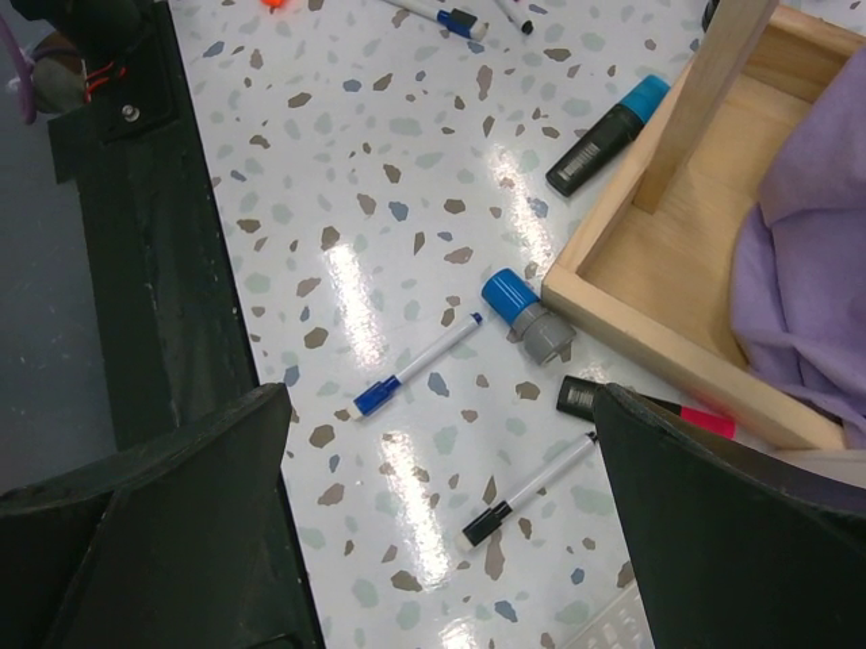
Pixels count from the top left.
[request] Where is the black-capped pen @ column 531, row 491 left-right relative to the gripper fingers, and how far?
A. right 6 cm B. left 6 cm
[reply] A.
[request] Tell me which way, left or right, the TCP should go for the blue-capped pen @ column 417, row 363.
A. right B. left
[reply] B.
[request] Along the gripper's pointing direction, would the blue-capped pen @ column 417, row 363 lie beyond a 30 cm advance?
A. No B. Yes
[reply] A.
[request] Is the gripper going to be short of the black-capped pen @ column 531, row 491 even after moving 4 cm in the direction it points?
A. No B. Yes
[reply] B.
